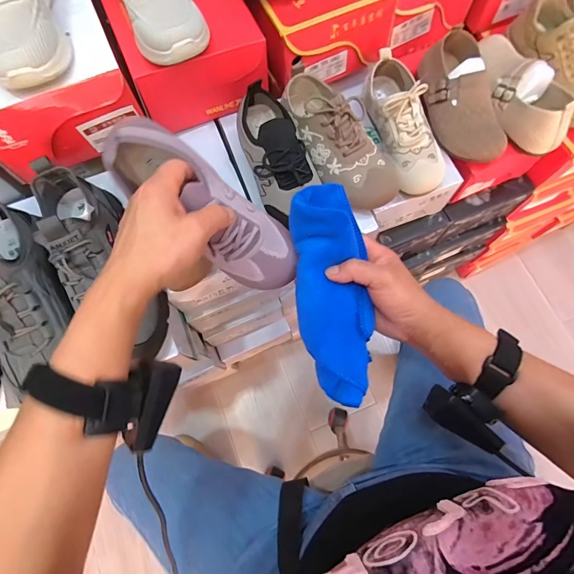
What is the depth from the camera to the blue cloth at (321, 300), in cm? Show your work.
Opposite edges: (321, 184), (348, 407)
Actual span parallel to the image plane: about 22.6 cm
Span in the image = sqrt((348 - 321)^2 + (407 - 184)^2) = 225 px
Focal length: about 350 px
Depth = focal length * actual span / span in the image = 350 * 22.6 / 225 = 35.2 cm
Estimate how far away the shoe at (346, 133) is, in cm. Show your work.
Opposite edges: (292, 64), (388, 203)
Actual span parallel to the image plane: about 23.8 cm
Span in the image = sqrt((388 - 292)^2 + (203 - 64)^2) = 169 px
Depth = focal length * actual span / span in the image = 350 * 23.8 / 169 = 49.3 cm
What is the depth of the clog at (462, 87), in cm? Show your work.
Opposite edges: (449, 32), (489, 162)
Actual span parallel to the image plane: about 21.9 cm
Span in the image = sqrt((489 - 449)^2 + (162 - 32)^2) = 136 px
Depth = focal length * actual span / span in the image = 350 * 21.9 / 136 = 56.4 cm
